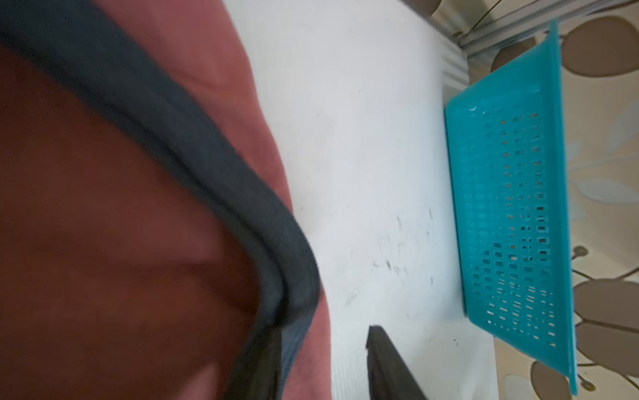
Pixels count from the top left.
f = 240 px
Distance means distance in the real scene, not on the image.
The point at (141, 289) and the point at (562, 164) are 30 centimetres apart.
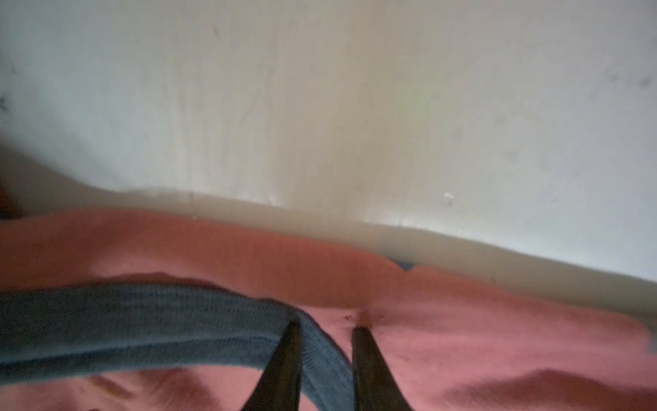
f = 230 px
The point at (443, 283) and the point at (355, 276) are 3 centimetres apart.
